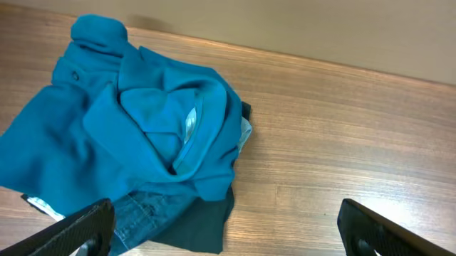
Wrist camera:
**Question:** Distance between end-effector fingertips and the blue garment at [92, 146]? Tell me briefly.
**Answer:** The blue garment at [92, 146] sits 25.0cm from the gripper's fingertips.

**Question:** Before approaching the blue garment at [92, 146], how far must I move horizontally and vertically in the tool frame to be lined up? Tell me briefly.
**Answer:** You'd move 16.6cm left and 7.2cm down.

